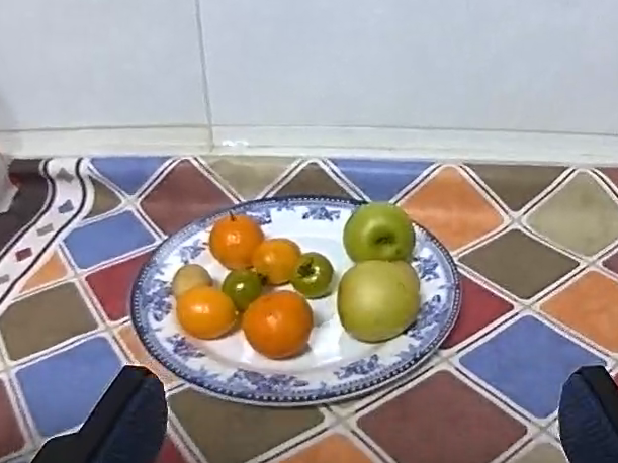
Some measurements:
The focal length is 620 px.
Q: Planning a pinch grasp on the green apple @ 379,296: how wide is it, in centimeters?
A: 4.9 cm.
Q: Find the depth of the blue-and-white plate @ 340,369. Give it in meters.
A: 0.345 m.
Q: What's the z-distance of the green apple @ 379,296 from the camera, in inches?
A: 14.1 in.
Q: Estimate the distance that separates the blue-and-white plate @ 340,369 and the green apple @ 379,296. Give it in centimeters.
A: 4.8 cm.
